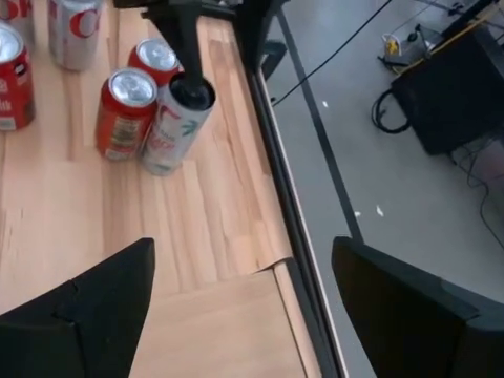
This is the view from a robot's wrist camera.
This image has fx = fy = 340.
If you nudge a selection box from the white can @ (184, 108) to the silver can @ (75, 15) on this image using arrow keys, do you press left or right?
left
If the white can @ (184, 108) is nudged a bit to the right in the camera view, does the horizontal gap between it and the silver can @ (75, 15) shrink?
no
